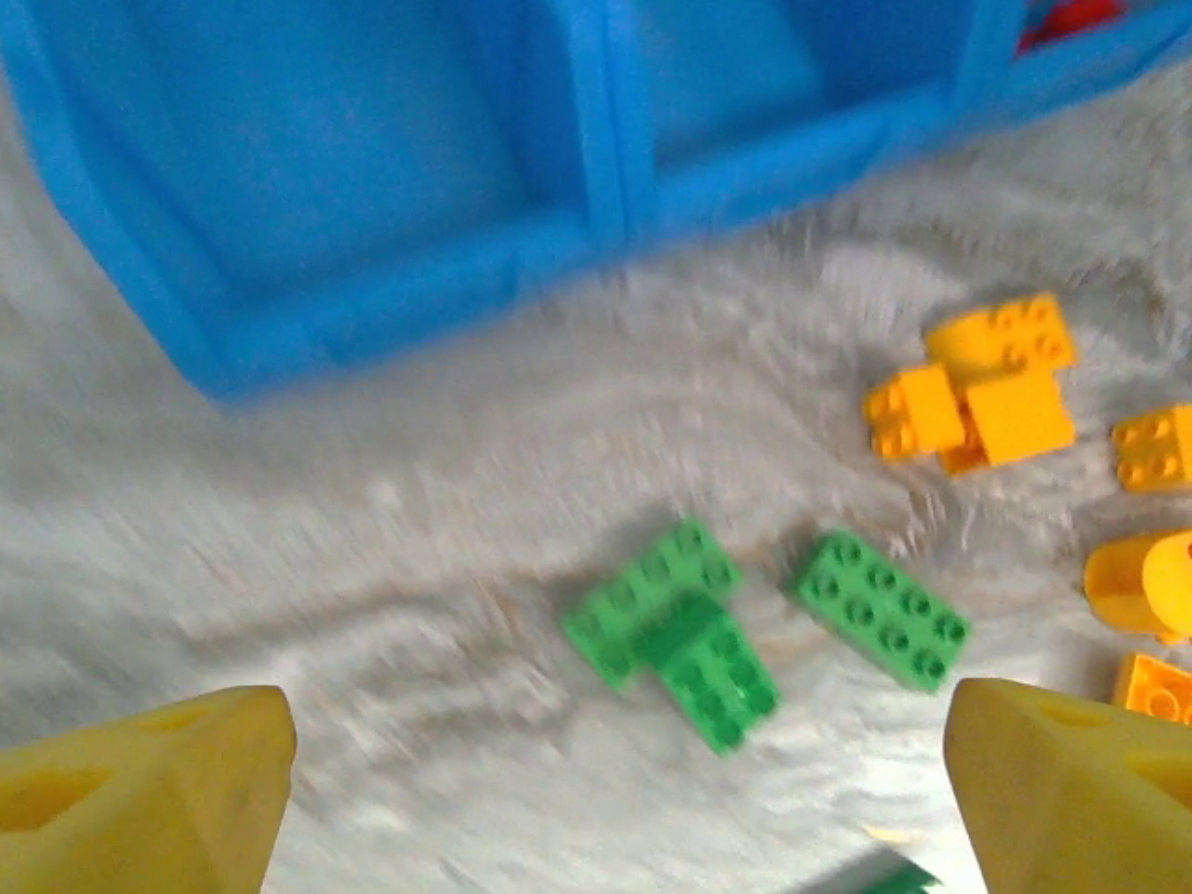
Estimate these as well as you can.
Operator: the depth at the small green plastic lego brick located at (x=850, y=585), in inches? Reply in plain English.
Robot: The depth is 10.8 inches.
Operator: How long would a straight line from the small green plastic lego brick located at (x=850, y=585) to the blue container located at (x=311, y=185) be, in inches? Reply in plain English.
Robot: roughly 10.6 inches
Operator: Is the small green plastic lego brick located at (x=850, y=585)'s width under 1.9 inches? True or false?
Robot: true
